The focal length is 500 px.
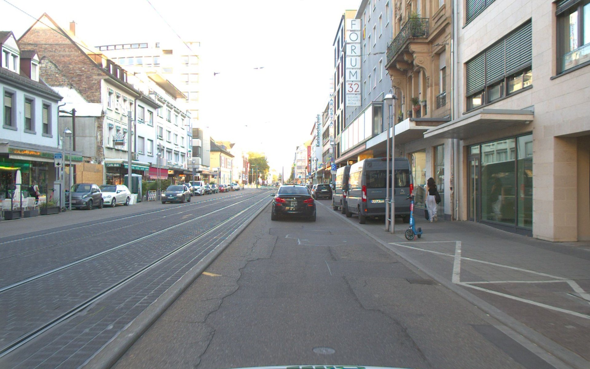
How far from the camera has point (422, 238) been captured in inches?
572

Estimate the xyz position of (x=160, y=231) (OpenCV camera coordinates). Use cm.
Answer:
(-444, 151, 1583)

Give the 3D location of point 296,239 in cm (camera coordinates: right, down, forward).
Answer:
(-9, 159, 1429)

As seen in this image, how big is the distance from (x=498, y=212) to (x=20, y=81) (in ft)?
93.8

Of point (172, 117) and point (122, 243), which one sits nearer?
point (122, 243)

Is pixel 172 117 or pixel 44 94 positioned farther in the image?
pixel 172 117

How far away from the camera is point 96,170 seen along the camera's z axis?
42.0m

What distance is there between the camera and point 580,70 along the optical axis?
11.7 m

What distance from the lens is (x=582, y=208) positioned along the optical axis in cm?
1301

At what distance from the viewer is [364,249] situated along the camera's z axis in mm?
12580

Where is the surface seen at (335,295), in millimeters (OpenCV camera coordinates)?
(507, 1562, 7145)

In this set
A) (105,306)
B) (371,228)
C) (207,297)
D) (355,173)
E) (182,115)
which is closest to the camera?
(105,306)

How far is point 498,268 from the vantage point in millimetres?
9285

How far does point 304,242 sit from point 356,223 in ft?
22.5

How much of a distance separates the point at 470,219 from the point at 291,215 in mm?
6918

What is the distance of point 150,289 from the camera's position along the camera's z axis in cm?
689

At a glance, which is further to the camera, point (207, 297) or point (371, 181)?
point (371, 181)

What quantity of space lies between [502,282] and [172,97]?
73084 mm

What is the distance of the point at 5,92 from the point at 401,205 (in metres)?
23.7

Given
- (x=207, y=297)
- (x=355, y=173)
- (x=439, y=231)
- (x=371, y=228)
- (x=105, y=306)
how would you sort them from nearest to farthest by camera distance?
(x=105, y=306) → (x=207, y=297) → (x=439, y=231) → (x=371, y=228) → (x=355, y=173)

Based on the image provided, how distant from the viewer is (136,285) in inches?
279

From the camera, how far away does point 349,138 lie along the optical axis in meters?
48.5

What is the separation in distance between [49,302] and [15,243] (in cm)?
761
